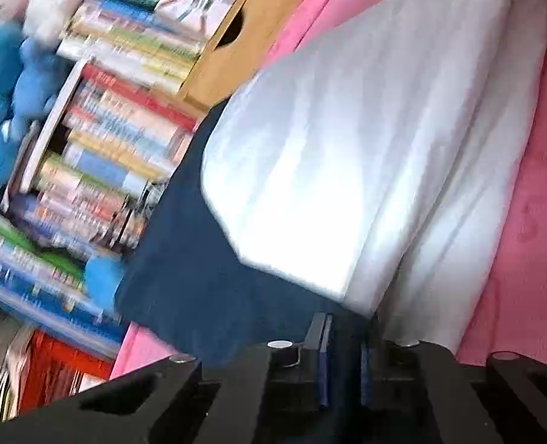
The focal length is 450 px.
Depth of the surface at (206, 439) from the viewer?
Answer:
About 66 mm
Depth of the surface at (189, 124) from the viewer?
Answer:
About 611 mm
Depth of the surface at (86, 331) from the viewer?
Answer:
About 585 mm
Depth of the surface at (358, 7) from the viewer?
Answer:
About 376 mm
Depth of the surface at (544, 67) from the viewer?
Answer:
About 144 mm
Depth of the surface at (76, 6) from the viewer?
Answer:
About 590 mm
